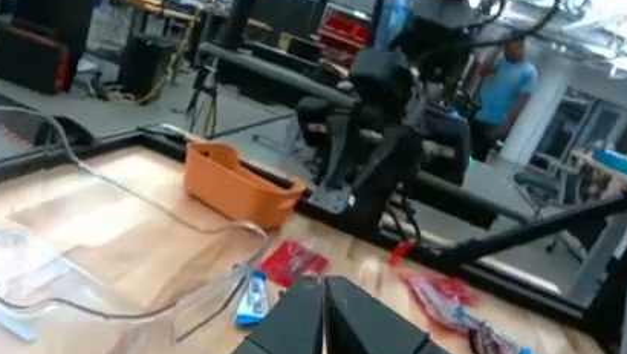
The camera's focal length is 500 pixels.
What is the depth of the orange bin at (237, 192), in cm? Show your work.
Actual span ≈ 15.0 cm
Edge pixels: (187, 158), (289, 214)
Apparent span = √((289 − 187)² + (214 − 158)²) = 116 px
Distance from the camera = focal length × actual span / apparent span = 500 × 15.0 / 116 = 64.7 cm
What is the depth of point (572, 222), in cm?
66.6
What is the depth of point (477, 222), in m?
1.019
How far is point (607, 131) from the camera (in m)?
4.123
